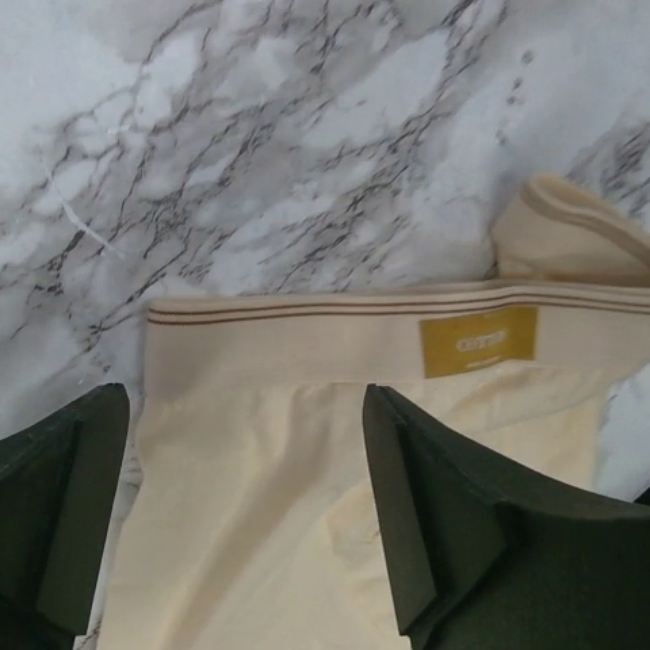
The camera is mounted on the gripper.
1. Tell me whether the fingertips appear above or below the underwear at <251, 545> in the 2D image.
above
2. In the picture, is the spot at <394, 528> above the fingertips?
no
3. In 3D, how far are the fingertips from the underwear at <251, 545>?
4.2 inches
